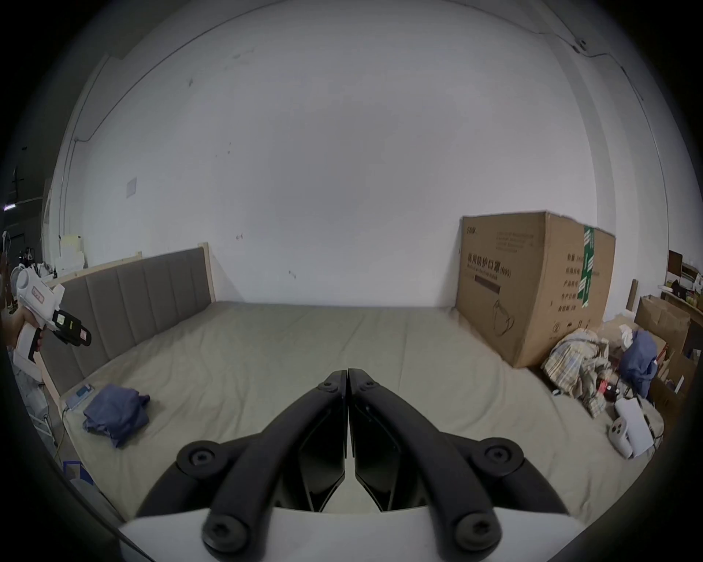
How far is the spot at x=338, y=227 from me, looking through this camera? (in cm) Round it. ~105 cm
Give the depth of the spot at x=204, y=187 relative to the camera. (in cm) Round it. ~104 cm
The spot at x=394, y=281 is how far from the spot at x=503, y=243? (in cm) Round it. ~59 cm
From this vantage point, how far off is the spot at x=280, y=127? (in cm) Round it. ~93 cm
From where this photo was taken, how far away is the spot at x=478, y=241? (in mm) ~829 mm
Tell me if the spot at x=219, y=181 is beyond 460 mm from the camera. yes
